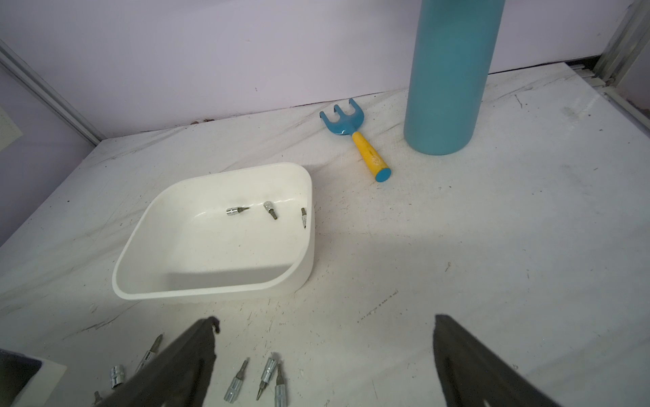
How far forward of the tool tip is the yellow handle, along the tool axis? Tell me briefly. 10.0 inches or so.
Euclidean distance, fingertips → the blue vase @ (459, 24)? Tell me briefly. Around 11.4 inches, I'd say.
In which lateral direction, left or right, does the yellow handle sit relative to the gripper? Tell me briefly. Right!
